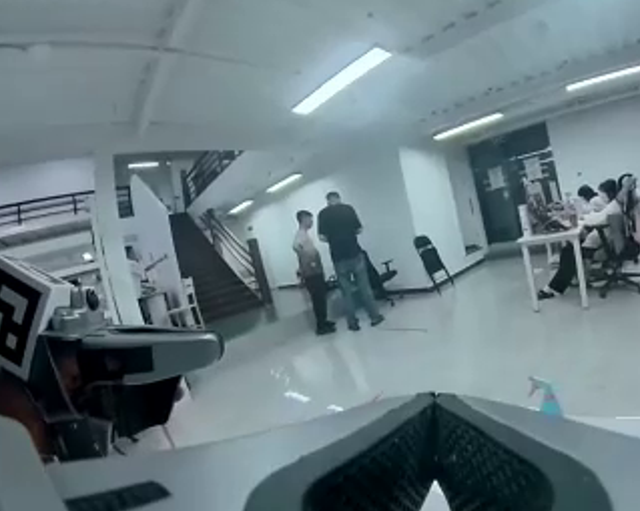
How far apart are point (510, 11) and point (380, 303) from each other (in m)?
4.046

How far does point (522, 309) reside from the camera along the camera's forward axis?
2548 millimetres

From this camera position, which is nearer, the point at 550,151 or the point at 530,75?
the point at 530,75

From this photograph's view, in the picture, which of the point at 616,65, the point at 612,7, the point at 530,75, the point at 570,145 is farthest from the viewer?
the point at 570,145

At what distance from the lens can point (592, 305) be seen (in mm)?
1959

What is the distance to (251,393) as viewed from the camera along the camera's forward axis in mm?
2776

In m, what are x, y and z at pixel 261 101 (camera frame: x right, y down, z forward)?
(-0.743, -1.727, 3.415)

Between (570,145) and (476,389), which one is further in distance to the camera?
(570,145)

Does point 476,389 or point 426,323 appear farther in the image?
point 426,323

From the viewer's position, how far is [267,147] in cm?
428.7

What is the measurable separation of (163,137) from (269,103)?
1283mm

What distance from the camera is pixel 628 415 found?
0.810 m

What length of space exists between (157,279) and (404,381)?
4942 mm

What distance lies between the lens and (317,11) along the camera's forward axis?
2.030 meters

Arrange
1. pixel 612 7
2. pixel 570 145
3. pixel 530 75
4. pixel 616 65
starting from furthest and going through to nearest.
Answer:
pixel 570 145
pixel 530 75
pixel 616 65
pixel 612 7

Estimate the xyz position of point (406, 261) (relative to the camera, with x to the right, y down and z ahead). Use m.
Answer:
(1.321, 0.096, 4.628)

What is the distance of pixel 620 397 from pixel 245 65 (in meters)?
3.735

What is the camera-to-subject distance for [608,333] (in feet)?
4.825

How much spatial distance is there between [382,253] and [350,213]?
4.905 feet

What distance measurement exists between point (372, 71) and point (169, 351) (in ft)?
11.427

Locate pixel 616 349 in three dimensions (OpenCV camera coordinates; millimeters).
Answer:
(1836, 659, 1274)

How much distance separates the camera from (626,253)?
179.2 cm

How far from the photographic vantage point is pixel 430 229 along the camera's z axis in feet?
15.246
